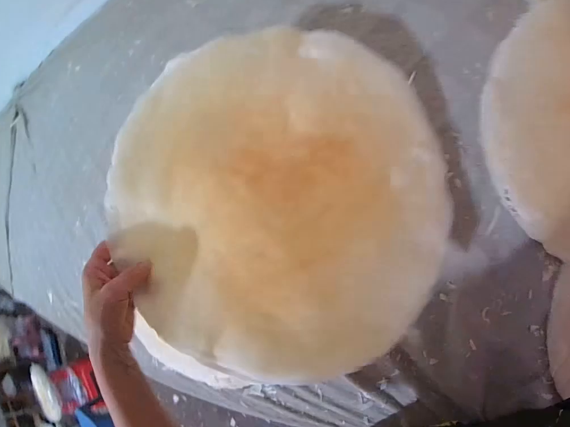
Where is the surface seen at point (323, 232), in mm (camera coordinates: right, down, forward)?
(36, 18, 330)

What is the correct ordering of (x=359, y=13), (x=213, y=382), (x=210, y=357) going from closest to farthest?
(x=210, y=357), (x=359, y=13), (x=213, y=382)

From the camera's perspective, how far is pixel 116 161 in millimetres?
357

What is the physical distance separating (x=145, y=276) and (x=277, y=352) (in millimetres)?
149

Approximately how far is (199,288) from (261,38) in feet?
0.928

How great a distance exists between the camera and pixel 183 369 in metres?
0.553

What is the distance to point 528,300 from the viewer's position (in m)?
0.326

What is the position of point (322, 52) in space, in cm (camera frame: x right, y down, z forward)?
(3.7, -18.0, 36.0)

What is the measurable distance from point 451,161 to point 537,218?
125mm

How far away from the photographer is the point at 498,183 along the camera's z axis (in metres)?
0.340

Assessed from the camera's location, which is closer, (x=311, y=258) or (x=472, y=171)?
(x=311, y=258)

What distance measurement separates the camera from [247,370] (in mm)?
291

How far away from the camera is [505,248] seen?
0.340 meters

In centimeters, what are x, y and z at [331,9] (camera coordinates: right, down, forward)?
(5.8, -29.9, 44.5)

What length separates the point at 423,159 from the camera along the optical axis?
34.0 cm

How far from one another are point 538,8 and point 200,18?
1.873ft

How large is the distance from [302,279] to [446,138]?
0.236 metres

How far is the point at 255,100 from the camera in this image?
0.359 m

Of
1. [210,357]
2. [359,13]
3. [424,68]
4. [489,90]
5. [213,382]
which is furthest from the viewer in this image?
[213,382]

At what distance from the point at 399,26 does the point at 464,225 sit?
0.276m

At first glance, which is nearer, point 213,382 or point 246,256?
point 246,256

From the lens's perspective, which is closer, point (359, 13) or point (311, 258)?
point (311, 258)

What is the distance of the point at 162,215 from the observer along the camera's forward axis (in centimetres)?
34.7
